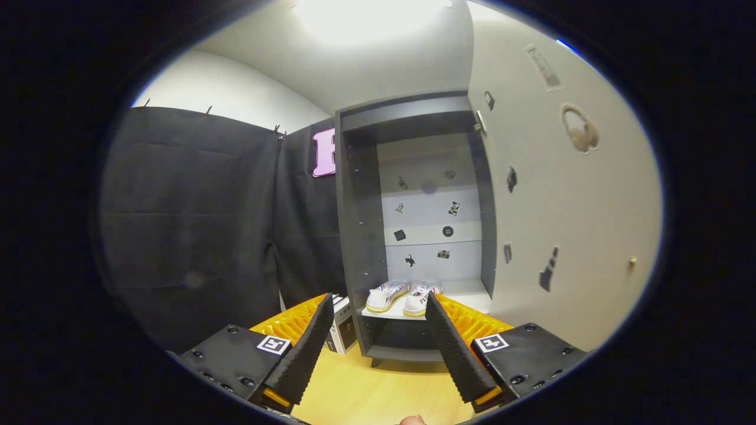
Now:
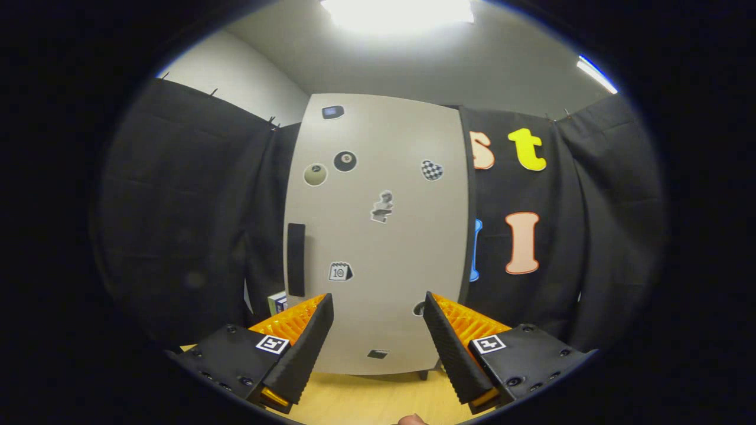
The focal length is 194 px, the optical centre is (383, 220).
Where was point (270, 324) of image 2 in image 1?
on the gripper
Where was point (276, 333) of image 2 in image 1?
on the gripper
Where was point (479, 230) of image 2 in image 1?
hidden
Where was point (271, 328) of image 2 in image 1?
on the gripper
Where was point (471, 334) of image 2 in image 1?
on the gripper
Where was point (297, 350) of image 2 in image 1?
on the gripper
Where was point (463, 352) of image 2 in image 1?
on the gripper
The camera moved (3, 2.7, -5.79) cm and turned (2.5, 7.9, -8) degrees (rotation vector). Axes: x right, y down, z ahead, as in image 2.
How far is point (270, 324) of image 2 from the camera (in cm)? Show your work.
In image 1: it moves with the camera, so can't triangulate
Estimated depth ≈ 8.2 cm
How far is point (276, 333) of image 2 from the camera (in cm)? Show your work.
In image 1: it moves with the camera, so can't triangulate
Estimated depth ≈ 7.5 cm
